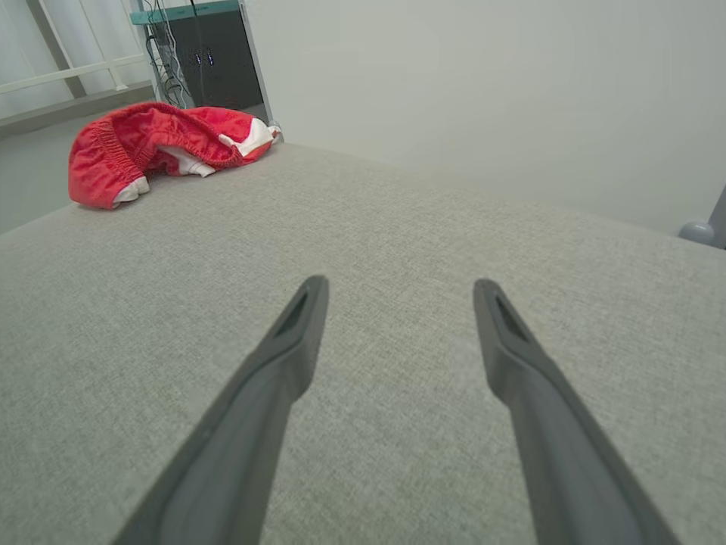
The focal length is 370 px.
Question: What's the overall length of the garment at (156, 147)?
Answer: ~0.211 metres

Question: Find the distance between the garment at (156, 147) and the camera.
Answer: ~0.382 metres

